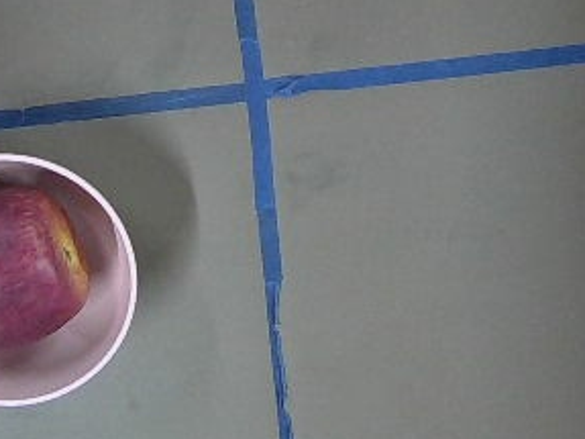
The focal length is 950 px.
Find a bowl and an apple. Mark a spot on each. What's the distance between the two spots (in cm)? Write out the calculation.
Bowl: pixel (49, 368), depth: about 45.5 cm
Apple: pixel (1, 268), depth: about 42.8 cm
Gap in the image plane: about 5.4 cm
Depth gap = 45.5 - 42.8 = 2.7 cm
Distance = sqrt(gap in the image plane^2 + depth gap^2) = sqrt(5.4^2 + 2.7^2) = 6.0 cm
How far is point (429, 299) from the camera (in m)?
0.502
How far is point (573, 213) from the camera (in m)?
0.499
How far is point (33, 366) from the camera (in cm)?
45.8
